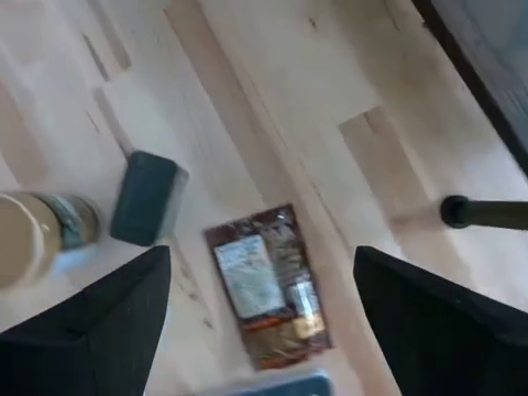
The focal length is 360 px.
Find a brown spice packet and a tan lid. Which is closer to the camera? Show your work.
Brown spice packet: at (264, 279), depth ≈ 30.9 cm
Tan lid: at (3, 239), depth ≈ 19.3 cm
Compare the depths: 19.3 < 30.9
Closer to the camera: tan lid
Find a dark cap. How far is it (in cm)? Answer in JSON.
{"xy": [145, 198], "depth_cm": 22.4}
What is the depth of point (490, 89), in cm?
20.1
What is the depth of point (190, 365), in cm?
30.9
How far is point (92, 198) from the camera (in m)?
0.30
